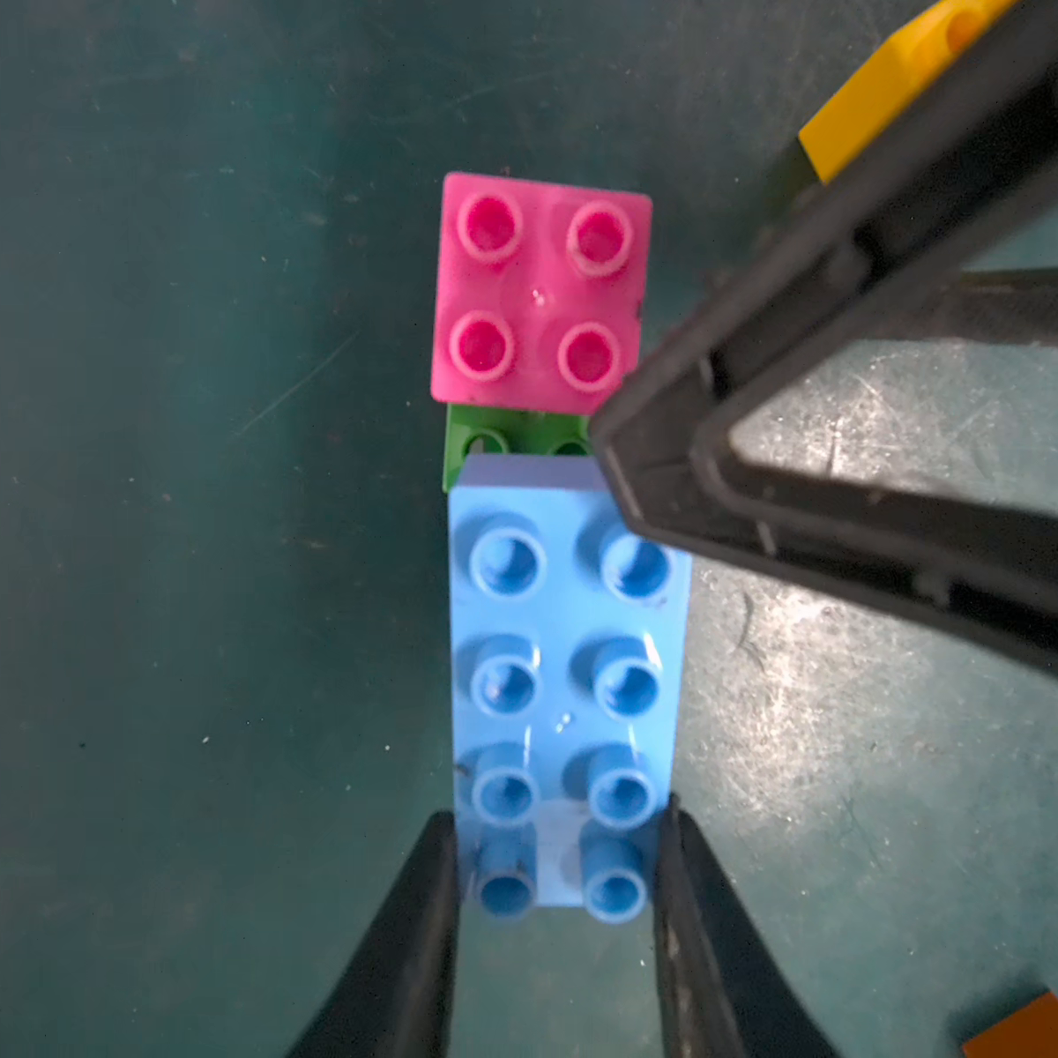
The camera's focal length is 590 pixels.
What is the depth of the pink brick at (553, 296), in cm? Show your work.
True size ≈ 2.9 cm
Edge pixels: (438, 286), (641, 305)
Apparent size = √((641 - 438)² + (305 - 286)²) = 204 px
Depth = focal length · true size / apparent size = 590 · 2.9 / 204 = 8.4 cm
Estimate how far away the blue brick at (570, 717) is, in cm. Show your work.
True size ≈ 6.4 cm
Edge pixels: (570, 459), (570, 905)
Apparent size = 905 - 459 = 446 px
Depth = focal length · true size / apparent size = 590 · 6.4 / 446 = 8.5 cm
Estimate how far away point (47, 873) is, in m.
0.155
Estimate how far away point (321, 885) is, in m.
0.159
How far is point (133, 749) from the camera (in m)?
0.152
